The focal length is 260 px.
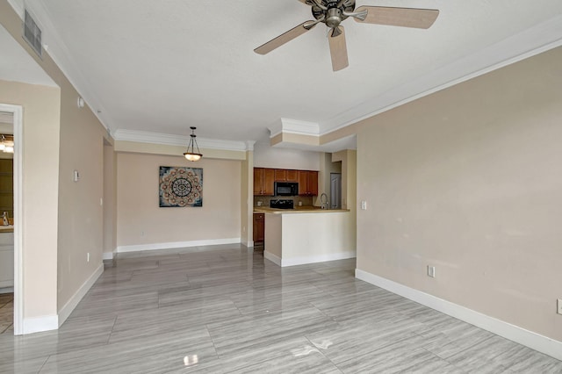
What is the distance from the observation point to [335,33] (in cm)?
178

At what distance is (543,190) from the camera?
2.09m

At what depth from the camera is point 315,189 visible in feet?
26.0

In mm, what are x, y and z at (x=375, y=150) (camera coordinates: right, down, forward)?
(1375, -531, 3721)

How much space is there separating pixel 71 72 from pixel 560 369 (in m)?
4.99

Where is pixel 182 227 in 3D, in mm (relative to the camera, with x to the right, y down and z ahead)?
(-2430, 1004, 6281)

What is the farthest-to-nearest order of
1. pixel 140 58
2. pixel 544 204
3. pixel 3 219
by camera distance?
pixel 3 219, pixel 140 58, pixel 544 204

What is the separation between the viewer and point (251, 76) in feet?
9.64

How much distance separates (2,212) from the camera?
14.1 feet

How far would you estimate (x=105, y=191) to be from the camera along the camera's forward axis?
16.4 ft

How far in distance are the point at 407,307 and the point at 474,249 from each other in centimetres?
97

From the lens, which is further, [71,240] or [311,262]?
[311,262]

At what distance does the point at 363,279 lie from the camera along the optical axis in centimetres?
385

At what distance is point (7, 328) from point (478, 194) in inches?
186

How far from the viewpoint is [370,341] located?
225 cm

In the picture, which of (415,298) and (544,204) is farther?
(415,298)

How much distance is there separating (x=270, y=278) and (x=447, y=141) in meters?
2.98

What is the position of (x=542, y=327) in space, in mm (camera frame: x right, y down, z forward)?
(2150, 1153, 2102)

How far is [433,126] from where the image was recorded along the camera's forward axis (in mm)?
2934

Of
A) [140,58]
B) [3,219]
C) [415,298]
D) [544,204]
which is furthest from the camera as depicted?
[3,219]

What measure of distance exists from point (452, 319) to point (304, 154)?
5.83 meters

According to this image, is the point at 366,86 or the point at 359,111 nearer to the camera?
the point at 366,86

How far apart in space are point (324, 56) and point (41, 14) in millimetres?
2285
